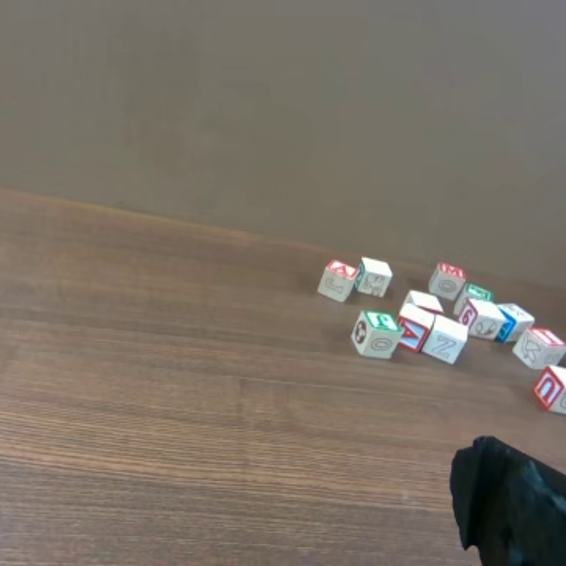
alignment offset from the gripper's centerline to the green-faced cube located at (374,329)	right 5 inches / down 6 inches
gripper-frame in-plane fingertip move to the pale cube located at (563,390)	right 11 inches / down 8 inches
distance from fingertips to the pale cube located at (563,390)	18 inches
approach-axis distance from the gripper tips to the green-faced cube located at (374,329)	12 inches
